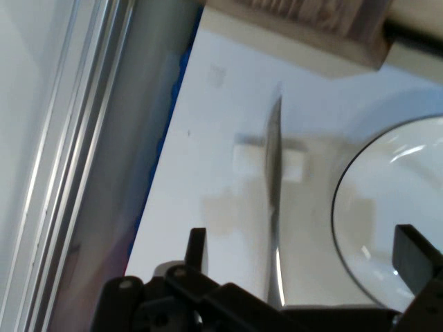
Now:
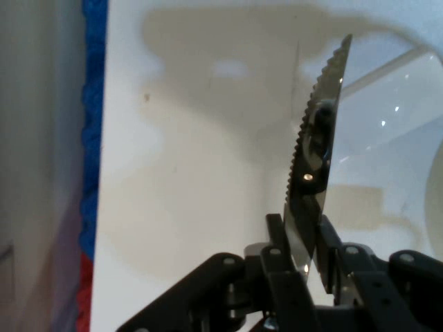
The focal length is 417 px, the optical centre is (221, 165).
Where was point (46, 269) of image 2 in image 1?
[96, 277]
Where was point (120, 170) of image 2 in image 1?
[166, 171]
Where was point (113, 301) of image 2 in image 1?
[144, 255]
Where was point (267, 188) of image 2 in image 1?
[242, 192]
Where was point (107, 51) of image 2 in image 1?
[174, 108]
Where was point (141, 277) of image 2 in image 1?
[163, 240]
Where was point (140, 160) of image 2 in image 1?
[178, 167]
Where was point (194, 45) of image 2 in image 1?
[217, 110]
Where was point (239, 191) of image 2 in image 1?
[227, 192]
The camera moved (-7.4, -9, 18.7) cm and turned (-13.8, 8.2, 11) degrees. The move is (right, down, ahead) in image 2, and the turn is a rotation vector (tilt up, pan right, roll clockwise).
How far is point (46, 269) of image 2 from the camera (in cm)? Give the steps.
Match in image 1: (96, 277)
Lens distortion: small
Without the rotation = (96, 277) rotated by (13.8, -8.2, -11) degrees = (49, 205)
Shift in y = 205 − 269 = -64 px
Pixels from centre = 205 − 165 = 40 px
Depth = (focal length × move down − pixels from centre × move ahead) ÷ shift = (417 × (-9) − 40 × 18.7) ÷ (-64) = (-3753 − 748) ÷ (-64) = -4501 ÷ (-64) = 70.3 cm
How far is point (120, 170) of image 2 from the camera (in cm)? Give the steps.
Match in image 1: (166, 171)
Lens distortion: small
Without the rotation = (166, 171) rotated by (13.8, -8.2, -11) degrees = (94, 85)
Shift in y = 85 − 170 = -85 px
Pixels from centre = 85 − 165 = -80 px
Depth = (focal length × move down − pixels from centre × move ahead) ÷ shift = (417 × (-9) − (-80) × 18.7) ÷ (-85) = (-3753 − (-1496)) ÷ (-85) = -2257 ÷ (-85) = 26.6 cm
